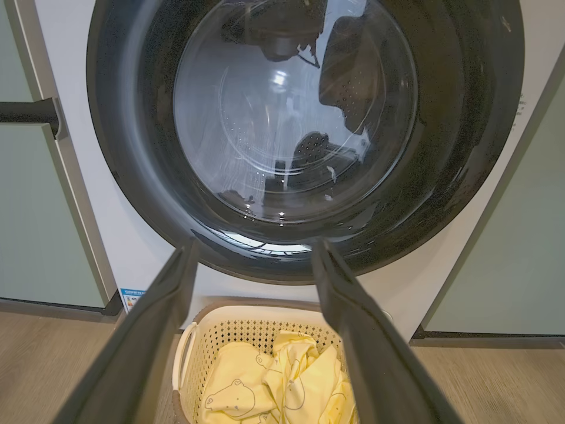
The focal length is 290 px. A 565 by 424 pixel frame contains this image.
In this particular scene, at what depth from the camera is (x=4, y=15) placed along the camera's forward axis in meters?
0.28

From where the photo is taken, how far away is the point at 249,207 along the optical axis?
43.2 cm

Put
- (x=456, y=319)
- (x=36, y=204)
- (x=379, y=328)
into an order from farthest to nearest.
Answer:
(x=456, y=319), (x=36, y=204), (x=379, y=328)

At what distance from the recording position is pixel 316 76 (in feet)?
1.12

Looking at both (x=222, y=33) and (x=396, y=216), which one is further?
(x=396, y=216)

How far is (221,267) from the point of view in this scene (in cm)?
44.1

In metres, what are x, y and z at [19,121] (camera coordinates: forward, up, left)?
(0.352, 0.125, 0.362)

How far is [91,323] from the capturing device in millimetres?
630

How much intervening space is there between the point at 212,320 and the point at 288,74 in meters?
0.42

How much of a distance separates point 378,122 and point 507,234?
0.911 ft

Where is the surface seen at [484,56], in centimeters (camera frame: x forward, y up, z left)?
(28.8, 15.3, -19.8)

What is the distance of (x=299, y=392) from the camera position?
1.344 ft

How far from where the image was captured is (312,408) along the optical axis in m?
0.40

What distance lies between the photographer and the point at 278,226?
431mm

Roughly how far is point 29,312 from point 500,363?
3.585ft

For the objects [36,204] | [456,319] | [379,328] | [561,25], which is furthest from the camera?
[456,319]

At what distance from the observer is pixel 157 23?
28.2cm

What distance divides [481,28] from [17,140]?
570 mm

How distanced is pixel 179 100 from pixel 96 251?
0.33 meters

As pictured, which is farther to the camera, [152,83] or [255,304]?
[255,304]

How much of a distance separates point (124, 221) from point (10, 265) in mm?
289

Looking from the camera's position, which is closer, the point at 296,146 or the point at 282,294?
the point at 296,146

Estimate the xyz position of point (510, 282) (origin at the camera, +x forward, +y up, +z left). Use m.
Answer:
(0.519, -0.122, -0.391)
